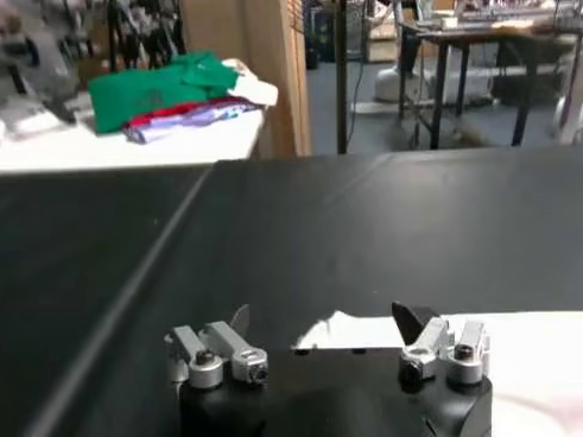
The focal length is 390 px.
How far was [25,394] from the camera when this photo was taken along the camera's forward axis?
0.845 ft

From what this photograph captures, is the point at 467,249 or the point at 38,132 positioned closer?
the point at 467,249

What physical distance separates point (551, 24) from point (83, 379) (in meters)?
1.771

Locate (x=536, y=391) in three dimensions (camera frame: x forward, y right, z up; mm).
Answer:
(222, 145, -102)

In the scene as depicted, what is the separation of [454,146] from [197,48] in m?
1.847

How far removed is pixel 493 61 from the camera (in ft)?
12.290

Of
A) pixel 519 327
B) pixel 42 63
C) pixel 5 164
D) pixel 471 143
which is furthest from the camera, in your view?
pixel 471 143

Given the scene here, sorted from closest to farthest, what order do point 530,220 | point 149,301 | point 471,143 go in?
point 149,301 < point 530,220 < point 471,143

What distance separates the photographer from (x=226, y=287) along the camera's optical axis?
1.082 feet

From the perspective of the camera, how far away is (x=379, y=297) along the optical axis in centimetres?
30.2

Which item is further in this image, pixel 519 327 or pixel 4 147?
pixel 4 147

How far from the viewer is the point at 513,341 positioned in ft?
0.833

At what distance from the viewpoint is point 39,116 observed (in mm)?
768

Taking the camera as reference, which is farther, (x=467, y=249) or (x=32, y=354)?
(x=467, y=249)

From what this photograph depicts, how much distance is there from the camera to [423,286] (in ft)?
1.010

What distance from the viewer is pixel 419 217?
15.48 inches

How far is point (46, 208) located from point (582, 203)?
610mm

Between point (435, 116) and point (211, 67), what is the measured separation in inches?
67.20

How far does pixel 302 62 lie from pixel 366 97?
7.586 ft

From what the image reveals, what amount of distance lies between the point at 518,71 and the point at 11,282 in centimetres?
408.4

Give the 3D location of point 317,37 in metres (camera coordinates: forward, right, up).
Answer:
(5.869, 0.399, 2.727)

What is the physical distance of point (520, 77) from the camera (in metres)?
3.346

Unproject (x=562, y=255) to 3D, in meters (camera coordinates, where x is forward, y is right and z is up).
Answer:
(0.323, 0.232, -0.032)
